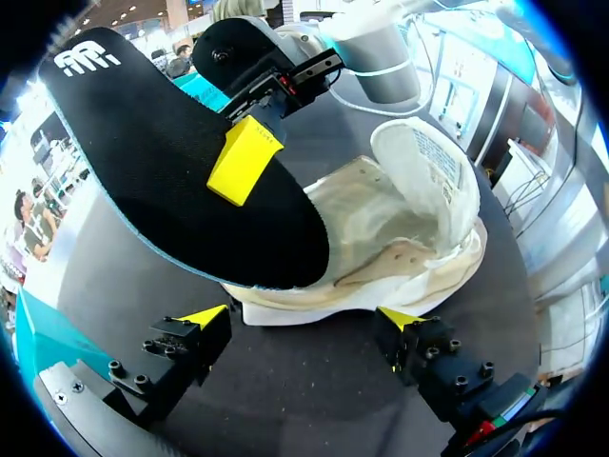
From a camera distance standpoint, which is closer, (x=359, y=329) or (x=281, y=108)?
(x=281, y=108)

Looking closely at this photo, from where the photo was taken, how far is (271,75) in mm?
104

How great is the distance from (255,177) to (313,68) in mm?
89

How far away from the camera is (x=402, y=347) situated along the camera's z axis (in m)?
0.070

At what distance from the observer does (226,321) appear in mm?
97

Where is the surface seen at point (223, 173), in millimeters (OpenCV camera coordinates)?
(-36, -27, 84)

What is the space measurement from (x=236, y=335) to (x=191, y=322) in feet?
0.388

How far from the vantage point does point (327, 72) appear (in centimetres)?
10.5

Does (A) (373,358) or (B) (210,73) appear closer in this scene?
(B) (210,73)

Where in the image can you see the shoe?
(400, 232)

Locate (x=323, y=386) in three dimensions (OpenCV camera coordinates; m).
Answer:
(0.019, 0.140, 0.145)

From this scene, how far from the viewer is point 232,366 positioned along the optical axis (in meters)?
0.157

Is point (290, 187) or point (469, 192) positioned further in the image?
point (290, 187)

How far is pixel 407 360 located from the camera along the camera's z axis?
63mm

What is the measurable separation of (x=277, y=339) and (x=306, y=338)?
0.028 metres

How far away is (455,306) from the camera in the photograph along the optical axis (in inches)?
6.79

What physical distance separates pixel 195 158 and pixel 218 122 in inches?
1.05

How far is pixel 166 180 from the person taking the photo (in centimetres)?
6.5

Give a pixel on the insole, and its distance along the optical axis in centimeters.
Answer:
[162,170], 6.4 centimeters
